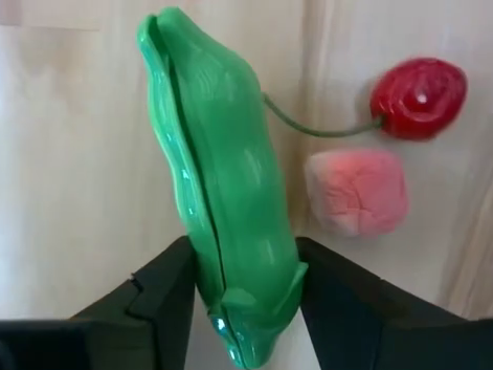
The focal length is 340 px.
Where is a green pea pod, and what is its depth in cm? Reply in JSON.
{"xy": [216, 199], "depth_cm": 9.6}
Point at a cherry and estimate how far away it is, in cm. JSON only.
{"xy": [419, 96], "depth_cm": 10.3}
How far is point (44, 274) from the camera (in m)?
0.164
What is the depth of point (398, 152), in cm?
13.3
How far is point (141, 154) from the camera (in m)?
0.150
